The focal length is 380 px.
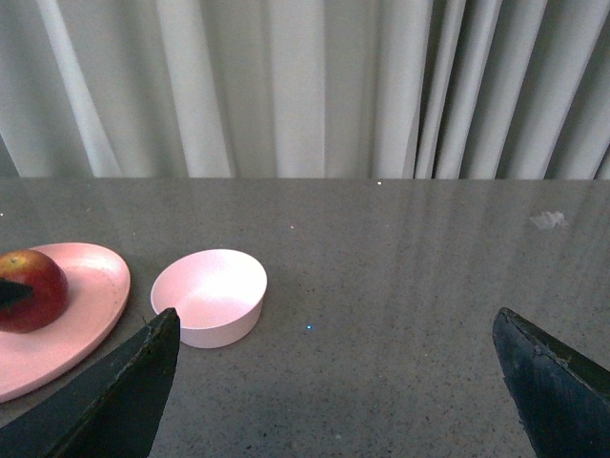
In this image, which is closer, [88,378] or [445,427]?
[88,378]

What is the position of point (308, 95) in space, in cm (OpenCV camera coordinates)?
(0.5, -23.0, 63.3)

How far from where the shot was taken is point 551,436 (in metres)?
0.08

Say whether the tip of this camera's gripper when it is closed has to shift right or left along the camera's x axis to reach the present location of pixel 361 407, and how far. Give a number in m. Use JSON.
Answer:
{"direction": "right", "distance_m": 0.041}

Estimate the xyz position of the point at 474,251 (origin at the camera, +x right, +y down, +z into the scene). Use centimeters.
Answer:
(23.3, 2.5, 52.3)

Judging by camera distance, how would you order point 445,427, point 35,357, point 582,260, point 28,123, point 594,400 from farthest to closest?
point 28,123
point 582,260
point 35,357
point 445,427
point 594,400

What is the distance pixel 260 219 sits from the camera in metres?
0.60

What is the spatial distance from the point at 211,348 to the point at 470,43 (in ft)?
1.82

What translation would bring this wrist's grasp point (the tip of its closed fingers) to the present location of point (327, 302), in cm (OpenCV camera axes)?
(1.8, 5.8, 34.0)

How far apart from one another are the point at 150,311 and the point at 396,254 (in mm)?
319

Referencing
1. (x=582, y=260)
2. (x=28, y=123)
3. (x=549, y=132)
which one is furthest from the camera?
(x=28, y=123)

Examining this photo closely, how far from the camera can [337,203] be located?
644mm

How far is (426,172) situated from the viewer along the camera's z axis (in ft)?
2.32

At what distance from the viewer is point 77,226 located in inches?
23.08

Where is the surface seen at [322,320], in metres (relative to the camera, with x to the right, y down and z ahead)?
(0.019, 0.095, 0.417)

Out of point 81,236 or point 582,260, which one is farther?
point 81,236

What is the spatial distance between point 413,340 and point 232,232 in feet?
1.00

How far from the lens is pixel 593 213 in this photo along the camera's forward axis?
0.61 m

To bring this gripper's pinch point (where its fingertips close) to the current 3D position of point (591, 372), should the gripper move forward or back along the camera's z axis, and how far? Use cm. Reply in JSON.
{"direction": "back", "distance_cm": 2.6}

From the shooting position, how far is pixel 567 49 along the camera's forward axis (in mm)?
566

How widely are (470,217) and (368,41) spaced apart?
32.2 cm

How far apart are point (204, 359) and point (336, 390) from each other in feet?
0.44

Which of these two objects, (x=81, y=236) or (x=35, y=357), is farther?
(x=81, y=236)

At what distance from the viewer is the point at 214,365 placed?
36.8cm

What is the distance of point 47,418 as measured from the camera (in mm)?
63

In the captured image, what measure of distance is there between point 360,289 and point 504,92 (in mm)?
414

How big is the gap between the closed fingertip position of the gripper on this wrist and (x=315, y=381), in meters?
0.28
